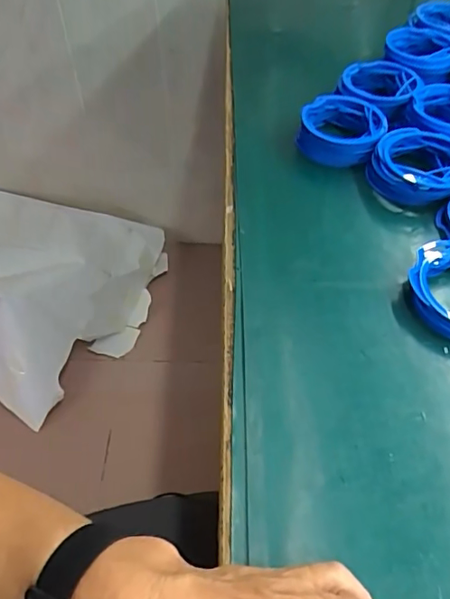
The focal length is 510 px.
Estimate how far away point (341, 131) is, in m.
0.562
